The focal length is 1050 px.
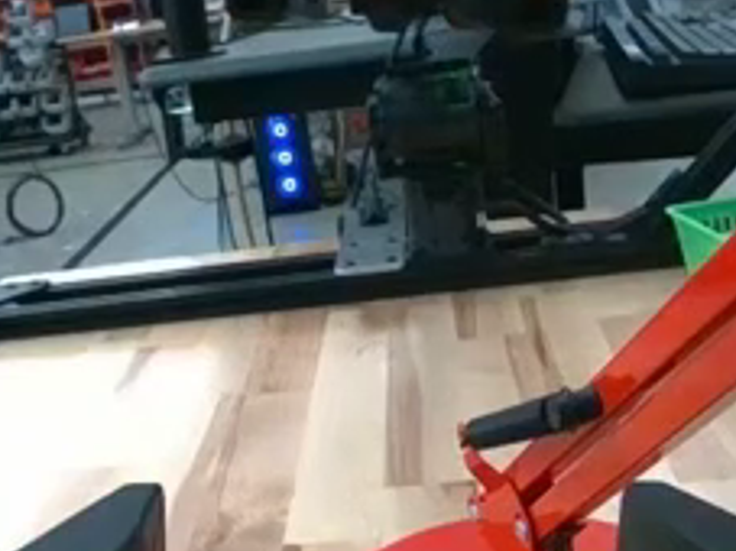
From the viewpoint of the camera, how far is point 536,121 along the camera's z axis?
1008 mm

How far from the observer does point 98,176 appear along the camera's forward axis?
4781 millimetres

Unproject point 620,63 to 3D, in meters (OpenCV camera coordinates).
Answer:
(0.247, -0.208, 1.065)

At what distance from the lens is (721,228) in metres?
0.671

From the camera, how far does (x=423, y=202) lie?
0.745 meters

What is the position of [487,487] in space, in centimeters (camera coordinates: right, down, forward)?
(3.5, 6.3, 31.0)

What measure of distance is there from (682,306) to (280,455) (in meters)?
0.354

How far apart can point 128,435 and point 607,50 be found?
0.762 metres

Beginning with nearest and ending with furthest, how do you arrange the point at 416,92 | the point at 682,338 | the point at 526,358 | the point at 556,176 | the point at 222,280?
the point at 682,338, the point at 526,358, the point at 416,92, the point at 222,280, the point at 556,176

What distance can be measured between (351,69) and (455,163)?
1.157ft

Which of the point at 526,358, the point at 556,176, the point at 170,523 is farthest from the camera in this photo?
the point at 556,176

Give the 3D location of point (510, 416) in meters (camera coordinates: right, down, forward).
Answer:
(0.037, 0.037, 0.276)

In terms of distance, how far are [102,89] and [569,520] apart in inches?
195.99

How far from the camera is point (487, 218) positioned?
0.809 m

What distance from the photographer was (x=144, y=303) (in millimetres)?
762

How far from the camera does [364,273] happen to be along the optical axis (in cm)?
74.1

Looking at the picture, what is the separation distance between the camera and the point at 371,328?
69.1 cm

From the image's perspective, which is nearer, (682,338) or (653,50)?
(682,338)

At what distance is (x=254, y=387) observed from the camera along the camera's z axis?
0.619m

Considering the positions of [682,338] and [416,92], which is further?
[416,92]

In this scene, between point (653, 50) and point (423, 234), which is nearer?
point (423, 234)

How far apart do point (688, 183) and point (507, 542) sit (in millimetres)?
459

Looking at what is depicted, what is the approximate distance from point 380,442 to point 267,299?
24.1 centimetres
